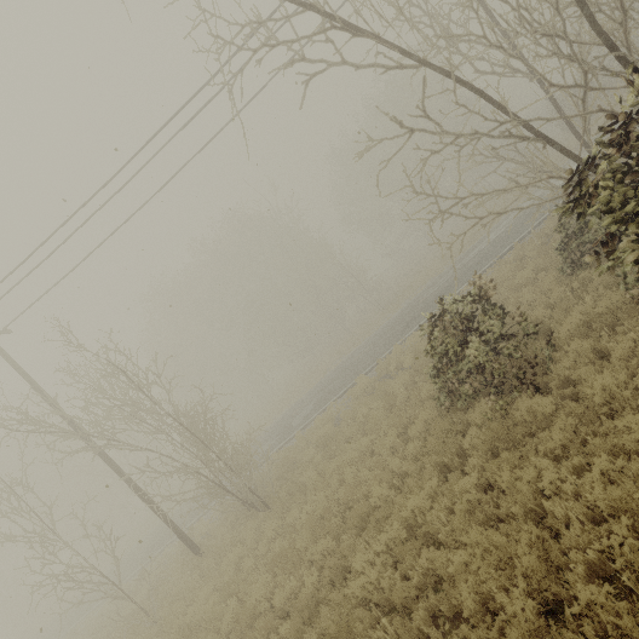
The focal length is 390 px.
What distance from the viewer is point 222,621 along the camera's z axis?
9038 mm

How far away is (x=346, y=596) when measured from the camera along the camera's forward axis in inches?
263

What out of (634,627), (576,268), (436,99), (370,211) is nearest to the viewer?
(634,627)

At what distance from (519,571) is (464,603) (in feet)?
2.70

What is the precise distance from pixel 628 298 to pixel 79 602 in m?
17.6

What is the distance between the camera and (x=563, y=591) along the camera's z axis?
4.27m

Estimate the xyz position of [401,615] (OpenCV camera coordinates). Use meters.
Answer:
(1.22, 4.51, 5.71)

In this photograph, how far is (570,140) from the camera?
27572mm

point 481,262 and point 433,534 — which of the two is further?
point 481,262

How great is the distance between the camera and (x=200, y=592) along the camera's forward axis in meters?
10.9

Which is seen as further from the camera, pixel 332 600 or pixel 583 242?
pixel 583 242

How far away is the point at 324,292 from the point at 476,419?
2939 centimetres

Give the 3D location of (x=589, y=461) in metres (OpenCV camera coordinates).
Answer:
(3.78, 2.03, 5.61)

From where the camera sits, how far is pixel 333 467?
11259mm

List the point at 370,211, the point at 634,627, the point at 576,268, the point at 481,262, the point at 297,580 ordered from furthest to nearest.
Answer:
the point at 370,211 → the point at 481,262 → the point at 576,268 → the point at 297,580 → the point at 634,627

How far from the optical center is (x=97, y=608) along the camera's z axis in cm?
2038

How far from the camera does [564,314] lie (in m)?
9.35

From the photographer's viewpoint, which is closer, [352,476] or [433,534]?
[433,534]

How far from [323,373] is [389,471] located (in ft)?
62.5

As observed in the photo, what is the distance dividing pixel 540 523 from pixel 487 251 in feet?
56.4
